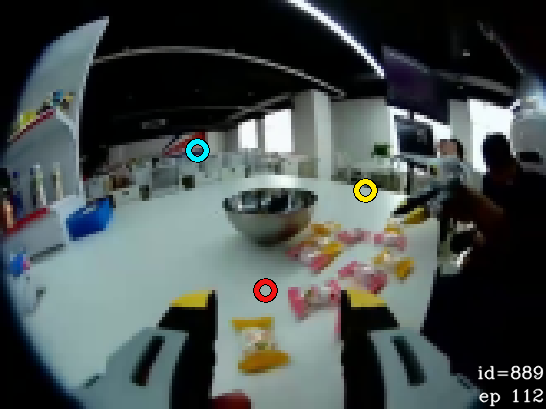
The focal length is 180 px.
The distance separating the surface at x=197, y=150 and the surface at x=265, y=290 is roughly 731.8 cm.
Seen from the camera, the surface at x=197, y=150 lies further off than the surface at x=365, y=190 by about 556.2 cm.
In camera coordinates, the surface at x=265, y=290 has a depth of 24.1 cm.
